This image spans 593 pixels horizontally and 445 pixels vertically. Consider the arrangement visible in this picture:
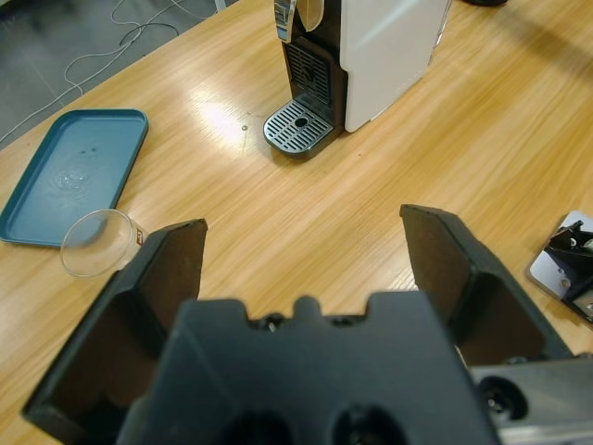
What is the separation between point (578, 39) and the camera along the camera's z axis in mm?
449

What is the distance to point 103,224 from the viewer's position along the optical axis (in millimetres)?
288

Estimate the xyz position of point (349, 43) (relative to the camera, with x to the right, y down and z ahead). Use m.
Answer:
(0.047, -0.198, 0.276)

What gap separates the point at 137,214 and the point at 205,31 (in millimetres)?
402

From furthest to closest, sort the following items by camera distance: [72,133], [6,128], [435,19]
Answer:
[6,128], [72,133], [435,19]

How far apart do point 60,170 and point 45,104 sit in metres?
1.888

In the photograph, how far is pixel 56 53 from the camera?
187.6 cm

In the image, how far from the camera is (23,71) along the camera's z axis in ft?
5.996

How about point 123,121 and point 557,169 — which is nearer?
point 557,169

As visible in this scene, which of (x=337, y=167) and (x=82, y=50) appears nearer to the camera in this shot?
(x=337, y=167)

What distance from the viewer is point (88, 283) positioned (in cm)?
33.9

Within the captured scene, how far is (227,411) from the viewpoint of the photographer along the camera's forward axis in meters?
0.045

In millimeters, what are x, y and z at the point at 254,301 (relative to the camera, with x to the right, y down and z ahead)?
(-56, 70, 316)

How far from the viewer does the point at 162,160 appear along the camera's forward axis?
407 mm

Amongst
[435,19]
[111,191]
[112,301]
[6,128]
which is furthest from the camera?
[6,128]

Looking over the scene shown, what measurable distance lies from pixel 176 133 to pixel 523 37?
1.984 ft

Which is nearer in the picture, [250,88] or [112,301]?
[112,301]

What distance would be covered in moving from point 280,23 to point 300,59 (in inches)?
2.25

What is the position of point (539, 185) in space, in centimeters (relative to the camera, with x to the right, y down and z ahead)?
(30.0, -6.9, 34.4)

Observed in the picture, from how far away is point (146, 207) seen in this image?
1.239 ft

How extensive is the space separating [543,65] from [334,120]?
0.370 metres

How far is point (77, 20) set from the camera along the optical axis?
2.035 metres

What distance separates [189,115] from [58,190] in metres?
0.221
